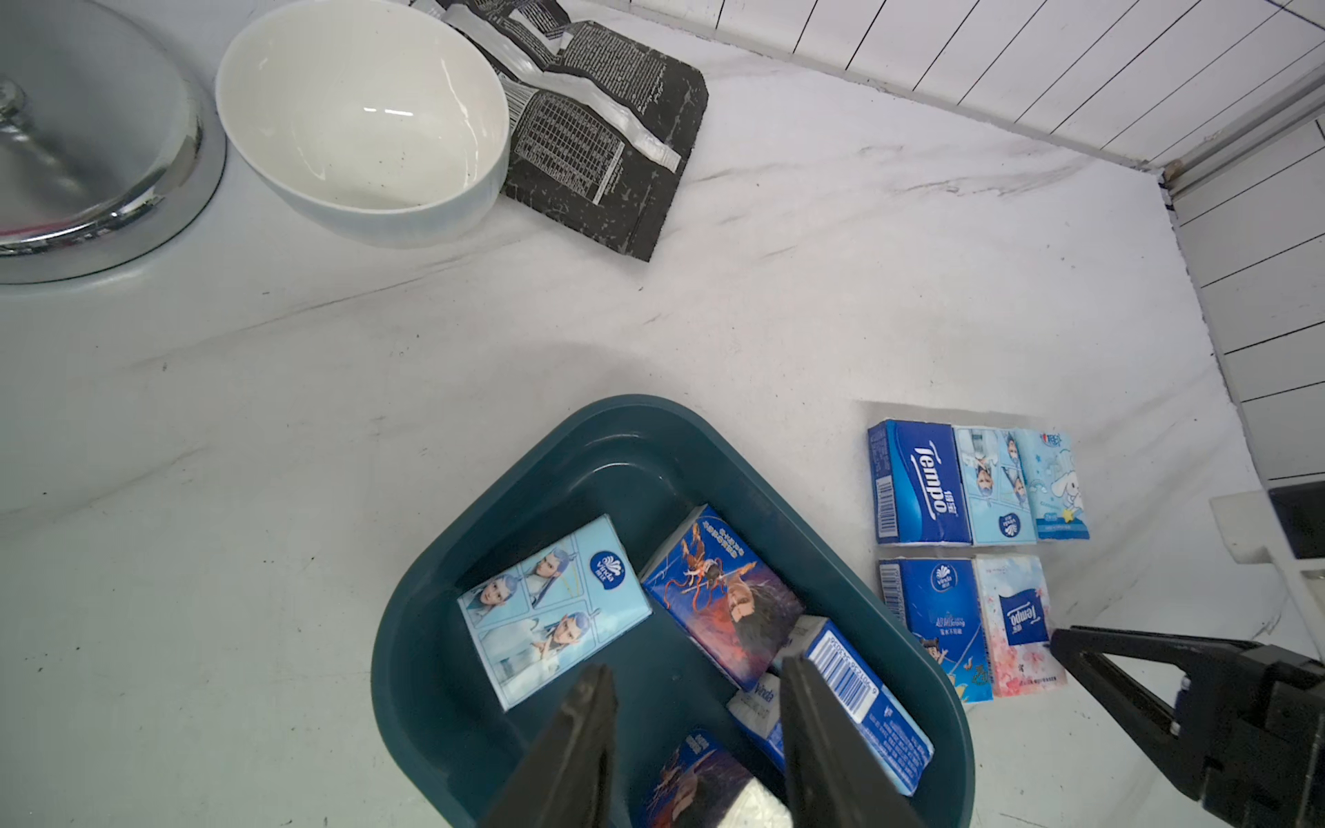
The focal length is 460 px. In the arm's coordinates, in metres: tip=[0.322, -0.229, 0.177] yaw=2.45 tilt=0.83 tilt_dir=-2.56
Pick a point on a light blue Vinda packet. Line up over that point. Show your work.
Light blue Vinda packet: pixel (551, 608)
Where the gripper would land: (598, 622)
Gap right in the image ≈ -0.021 m
Gap up in the image ≈ 0.005 m
Image right, in the arm's axes = (cos(yaw), sin(yaw)) = (cos(2.45), sin(2.45)) = (-0.770, 0.638)
Image up, in the arm's axes = (-sin(yaw), cos(yaw)) = (-0.638, -0.770)
Move = gap right × image right + gap up × image up = -0.021 × (-0.770, 0.638) + 0.005 × (-0.638, -0.770) = (0.013, -0.017) m
New position = tip + move = (0.322, -0.229) + (0.013, -0.017) = (0.335, -0.246) m
Distance to move = √(0.013² + (-0.017)²) = 0.021 m
Already lined up (within 0.02 m)? 0.021 ≥ 0.02, so no
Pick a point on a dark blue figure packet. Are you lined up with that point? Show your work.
Dark blue figure packet: pixel (716, 595)
Where the gripper would land: (598, 622)
Gap right in the image ≈ 0.056 m
Gap up in the image ≈ 0.010 m
Image right, in the arm's axes = (cos(yaw), sin(yaw)) = (cos(2.45), sin(2.45)) = (-0.770, 0.638)
Image up, in the arm's axes = (-sin(yaw), cos(yaw)) = (-0.638, -0.770)
Move = gap right × image right + gap up × image up = 0.056 × (-0.770, 0.638) + 0.010 × (-0.638, -0.770) = (-0.050, 0.028) m
New position = tip + move = (0.322, -0.229) + (-0.050, 0.028) = (0.272, -0.201) m
Distance to move = √((-0.050)² + 0.028²) = 0.057 m
Lined up (within 0.02 m)? 0.057 ≥ 0.02, so no
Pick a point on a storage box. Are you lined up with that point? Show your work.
Storage box: pixel (611, 466)
Where the gripper would land: (598, 622)
Gap right in the image ≈ 0.006 m
Gap up in the image ≈ 0.073 m
Image right, in the arm's axes = (cos(yaw), sin(yaw)) = (cos(2.45), sin(2.45)) = (-0.770, 0.638)
Image up, in the arm's axes = (-sin(yaw), cos(yaw)) = (-0.638, -0.770)
Move = gap right × image right + gap up × image up = 0.006 × (-0.770, 0.638) + 0.073 × (-0.638, -0.770) = (-0.051, -0.052) m
New position = tip + move = (0.322, -0.229) + (-0.051, -0.052) = (0.271, -0.281) m
Distance to move = √((-0.051)² + (-0.052)²) = 0.073 m
Lined up (within 0.02 m)? 0.073 ≥ 0.02, so no
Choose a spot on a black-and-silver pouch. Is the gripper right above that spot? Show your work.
Black-and-silver pouch: pixel (611, 143)
Where the gripper would land: (598, 622)
Gap right in the image ≈ -0.005 m, after correcting for the viewing angle (in raw pixels, the point is right of the landing spot)
Gap up in the image ≈ 0.266 m
Image right, in the arm's axes = (cos(yaw), sin(yaw)) = (cos(2.45), sin(2.45)) = (-0.770, 0.638)
Image up, in the arm's axes = (-sin(yaw), cos(yaw)) = (-0.638, -0.770)
Move = gap right × image right + gap up × image up = -0.005 × (-0.770, 0.638) + 0.266 × (-0.638, -0.770) = (-0.166, -0.208) m
New position = tip + move = (0.322, -0.229) + (-0.166, -0.208) = (0.156, -0.437) m
Distance to move = √((-0.166)² + (-0.208)²) = 0.266 m
Lined up (within 0.02 m)? 0.266 ≥ 0.02, so no
